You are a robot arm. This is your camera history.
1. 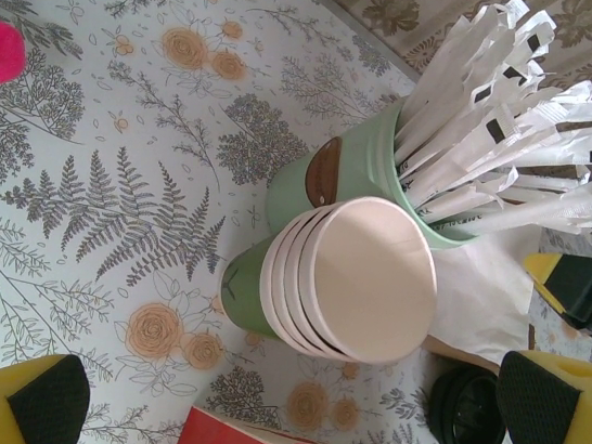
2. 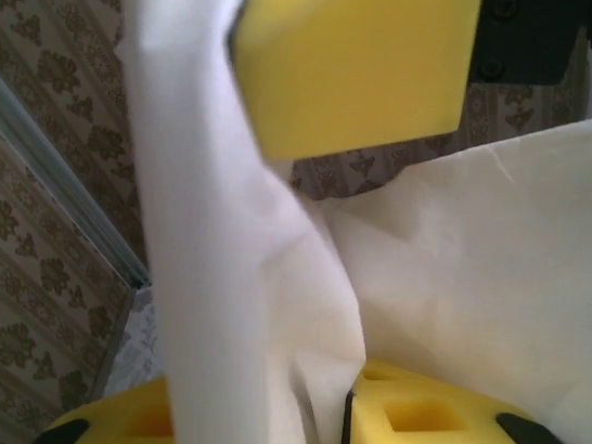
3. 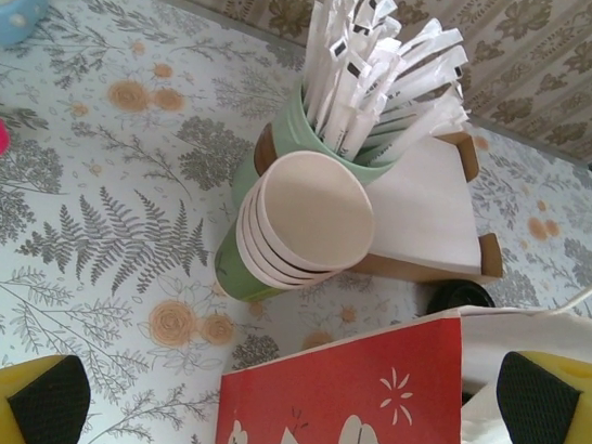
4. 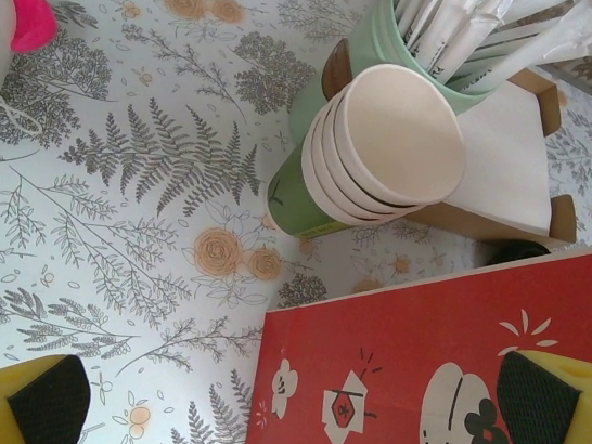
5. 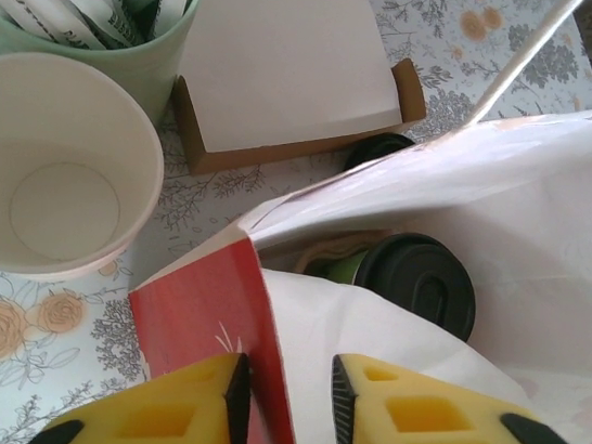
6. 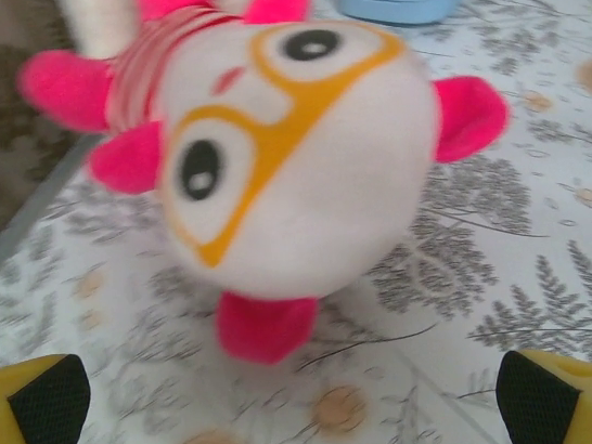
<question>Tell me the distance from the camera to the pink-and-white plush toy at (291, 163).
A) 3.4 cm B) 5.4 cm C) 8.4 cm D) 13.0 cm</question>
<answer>D) 13.0 cm</answer>
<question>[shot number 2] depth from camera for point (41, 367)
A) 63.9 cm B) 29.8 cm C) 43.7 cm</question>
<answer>A) 63.9 cm</answer>
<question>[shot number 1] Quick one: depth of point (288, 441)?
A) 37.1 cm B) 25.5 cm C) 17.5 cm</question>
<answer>B) 25.5 cm</answer>
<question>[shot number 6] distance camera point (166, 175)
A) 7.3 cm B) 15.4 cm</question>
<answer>B) 15.4 cm</answer>
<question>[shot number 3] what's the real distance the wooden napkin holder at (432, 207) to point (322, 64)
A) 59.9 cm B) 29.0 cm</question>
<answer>B) 29.0 cm</answer>
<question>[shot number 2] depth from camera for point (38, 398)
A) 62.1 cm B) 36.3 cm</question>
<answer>A) 62.1 cm</answer>
